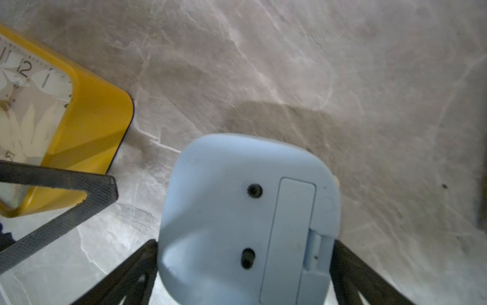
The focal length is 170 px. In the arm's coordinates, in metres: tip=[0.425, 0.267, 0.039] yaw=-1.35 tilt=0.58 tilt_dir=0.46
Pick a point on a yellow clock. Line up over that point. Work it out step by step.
Yellow clock: pixel (87, 127)
Going straight down, the gripper lands at: (243, 249)
Gap right in the picture: about -0.105 m
Gap up in the picture: about 0.066 m
Picture right, in the arm's axes = (cos(yaw), sin(yaw)) = (cos(-1.35), sin(-1.35)) = (0.219, -0.976)
Picture up, in the arm's axes = (-sin(yaw), cos(yaw)) = (0.976, 0.219)
Move = gap right * picture right + gap up * picture up = -0.105 * (0.219, -0.976) + 0.066 * (0.976, 0.219) = (0.041, 0.117) m
New position = tip + move = (0.425, 0.267) + (0.041, 0.117) = (0.466, 0.384) m
Length of the move = sqrt(0.041^2 + 0.117^2) = 0.124 m
Already lined up (within 0.02 m)? 0.124 >= 0.02, so no
